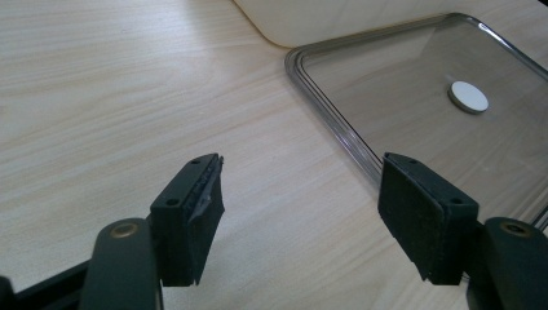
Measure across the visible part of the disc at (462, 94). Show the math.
Physical size ≈ 3.7 cm
Opposite edges: (449, 85), (484, 109)
Size in the image = √((484 − 449)² + (109 − 85)²) = 42 px
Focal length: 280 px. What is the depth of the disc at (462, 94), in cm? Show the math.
Depth = focal length × physical size ÷ size in the image = 280 × 3.7 ÷ 42 = 24.7 cm
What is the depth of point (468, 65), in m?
0.294
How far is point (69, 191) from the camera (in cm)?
14.2
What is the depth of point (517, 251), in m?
0.057
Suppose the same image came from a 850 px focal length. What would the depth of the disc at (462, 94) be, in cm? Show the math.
Depth = focal length × physical size ÷ size in the image = 850 × 3.7 ÷ 42 = 74.9 cm
